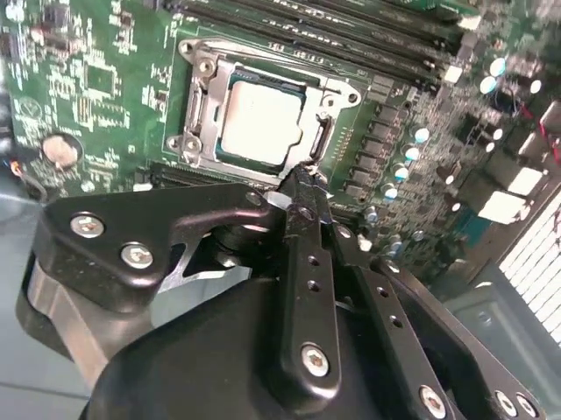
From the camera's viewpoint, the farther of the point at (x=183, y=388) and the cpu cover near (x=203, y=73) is the cpu cover near (x=203, y=73).
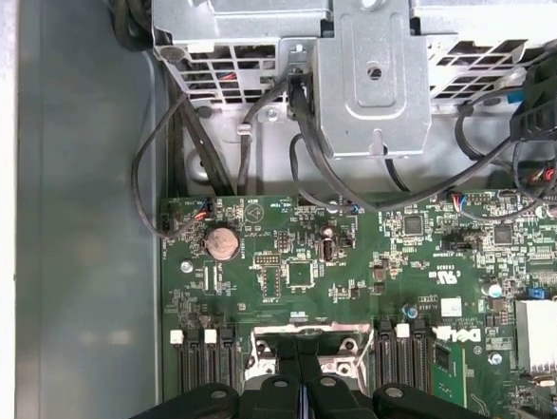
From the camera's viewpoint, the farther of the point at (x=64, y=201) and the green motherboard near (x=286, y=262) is the green motherboard near (x=286, y=262).
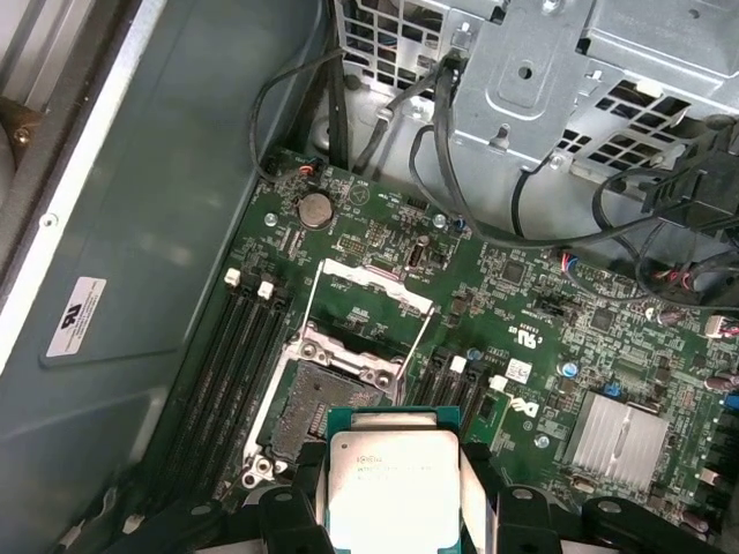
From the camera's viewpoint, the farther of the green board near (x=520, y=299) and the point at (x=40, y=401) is the green board near (x=520, y=299).
